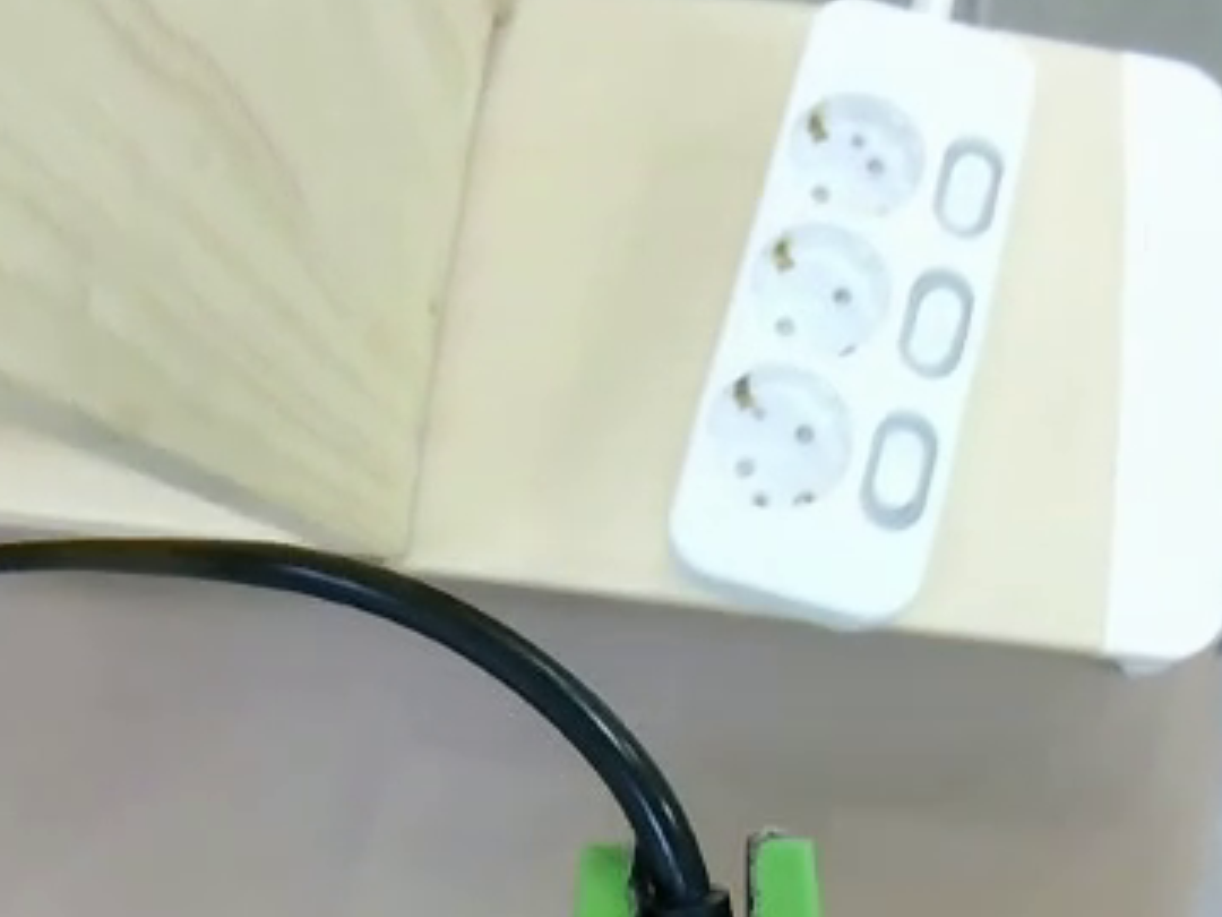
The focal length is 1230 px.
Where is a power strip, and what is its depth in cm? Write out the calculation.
Location: (857, 358)
Opposite edges: (738, 277), (981, 340)
Span in pixels = sqrt((981 - 738)^2 + (340 - 277)^2) = 251 px
Real span: about 6.8 cm
Depth = focal length * real span / span in pixels = 1230 * 6.8 / 251 = 33.3 cm
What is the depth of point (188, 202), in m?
0.182
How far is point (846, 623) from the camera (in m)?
0.327
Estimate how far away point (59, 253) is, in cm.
14.6
